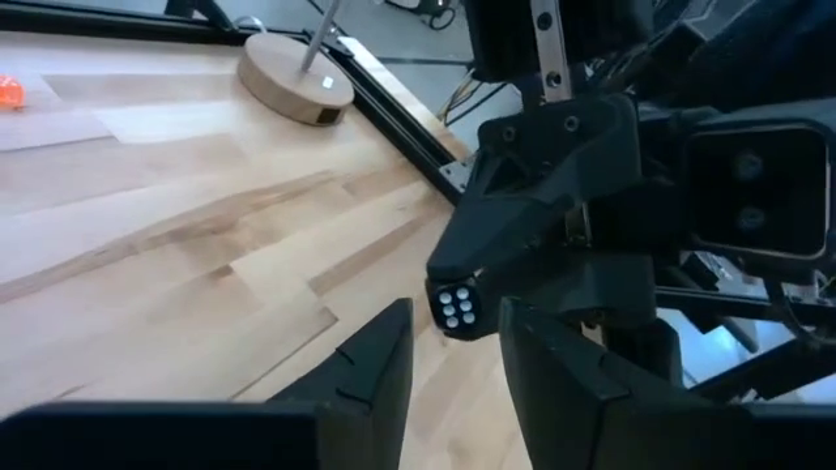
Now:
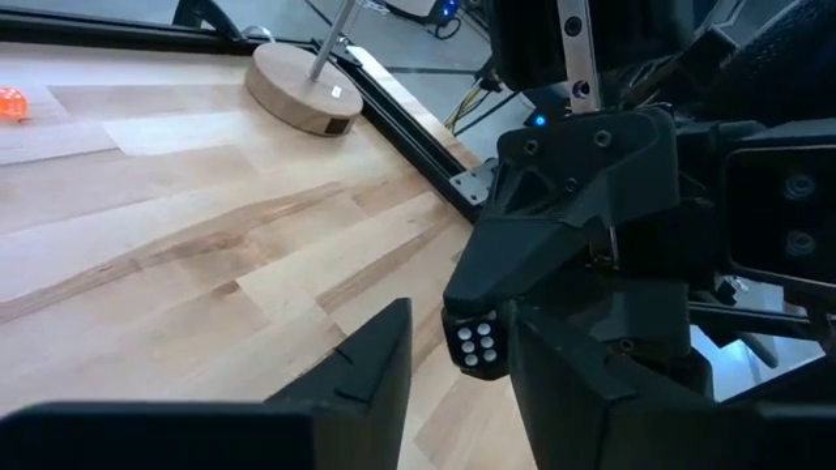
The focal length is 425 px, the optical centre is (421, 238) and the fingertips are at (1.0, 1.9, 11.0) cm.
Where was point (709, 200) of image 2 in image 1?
[671, 179]
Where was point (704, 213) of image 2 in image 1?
[666, 191]
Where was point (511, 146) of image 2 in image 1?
[490, 134]
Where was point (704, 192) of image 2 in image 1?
[666, 172]
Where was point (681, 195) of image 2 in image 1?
[643, 174]
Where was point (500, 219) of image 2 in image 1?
[480, 199]
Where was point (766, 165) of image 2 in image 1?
[722, 147]
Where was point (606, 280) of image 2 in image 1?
[577, 252]
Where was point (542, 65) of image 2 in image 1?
[516, 58]
